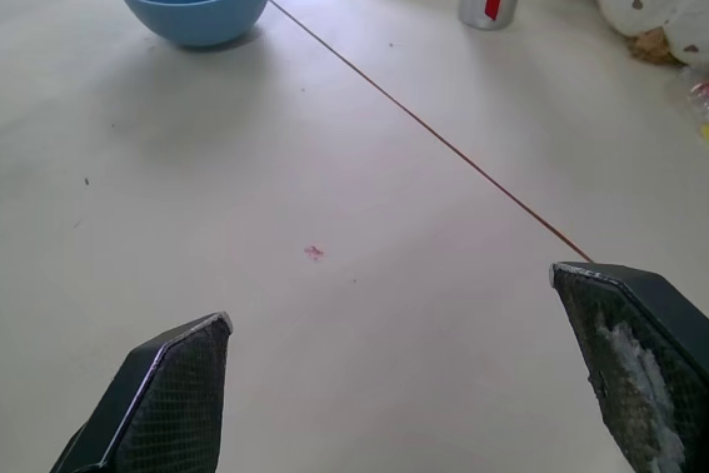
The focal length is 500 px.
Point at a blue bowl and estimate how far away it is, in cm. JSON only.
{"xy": [191, 11], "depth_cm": 35.6}
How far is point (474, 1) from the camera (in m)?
0.408
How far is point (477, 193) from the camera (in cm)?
32.2
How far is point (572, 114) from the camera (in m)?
0.366
